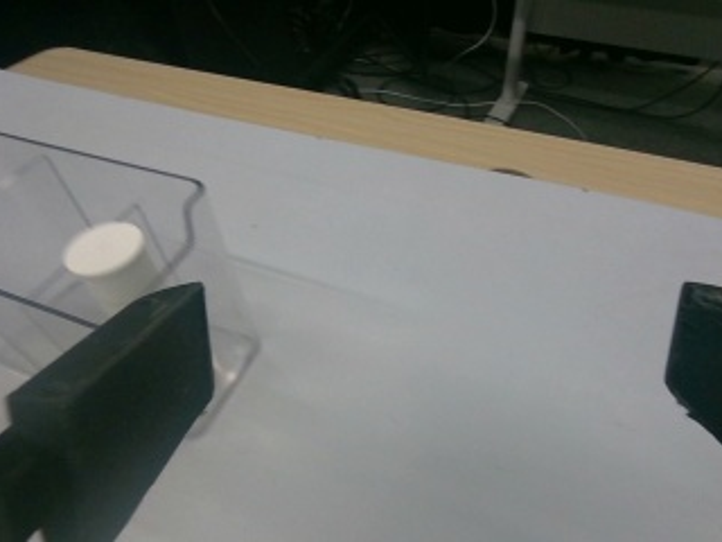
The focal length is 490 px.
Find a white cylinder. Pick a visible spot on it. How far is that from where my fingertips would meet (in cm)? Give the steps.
Where the fingertips would meet: pixel (430, 298), depth ≈ 11.2 cm
White cylinder: pixel (104, 254), depth ≈ 17.3 cm
Forward = object depth − fingertip depth = 17.3 − 11.2 = 6.1 cm
Right of the fingertips ≈ -11.1 cm
Down from the fingertips ≈ -1.2 cm
Straight-line distance = √(forward² + right² + down²) = √(6.1² + (-11.1)² + (-1.2)²) = 12.7 cm
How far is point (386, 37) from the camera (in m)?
1.972
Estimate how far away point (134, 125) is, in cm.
40.5
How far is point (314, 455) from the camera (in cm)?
21.3
